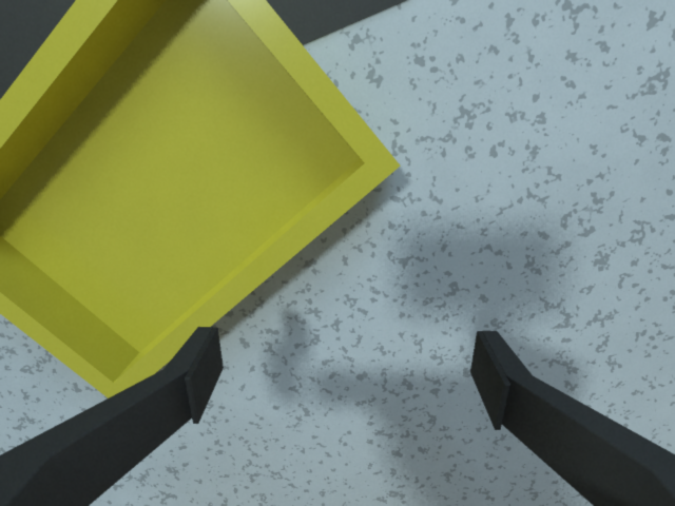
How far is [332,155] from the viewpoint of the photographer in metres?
0.14

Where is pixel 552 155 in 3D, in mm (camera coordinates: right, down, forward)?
(77, -35, 141)

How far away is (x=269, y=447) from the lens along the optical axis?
192mm

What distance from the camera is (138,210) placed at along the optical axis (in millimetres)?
149

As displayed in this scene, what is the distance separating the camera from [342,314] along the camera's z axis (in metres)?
0.17

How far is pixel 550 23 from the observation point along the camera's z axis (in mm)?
127

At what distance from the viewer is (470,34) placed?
5.08 inches

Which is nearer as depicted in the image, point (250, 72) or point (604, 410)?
point (250, 72)

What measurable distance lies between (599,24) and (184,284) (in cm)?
17.2

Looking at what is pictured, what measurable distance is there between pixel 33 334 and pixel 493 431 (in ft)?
0.64

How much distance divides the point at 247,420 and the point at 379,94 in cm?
15.4

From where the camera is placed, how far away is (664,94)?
13.3cm

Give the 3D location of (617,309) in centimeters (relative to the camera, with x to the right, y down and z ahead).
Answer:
(11.4, 2.3, 16.1)

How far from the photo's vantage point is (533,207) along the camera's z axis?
0.15 meters

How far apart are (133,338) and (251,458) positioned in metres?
0.08

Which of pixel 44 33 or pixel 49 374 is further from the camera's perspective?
pixel 49 374

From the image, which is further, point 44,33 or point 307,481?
point 307,481

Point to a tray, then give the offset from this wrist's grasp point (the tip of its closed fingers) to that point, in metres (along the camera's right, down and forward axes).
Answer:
(165, 175), offset (-0.065, -0.056, 0.032)
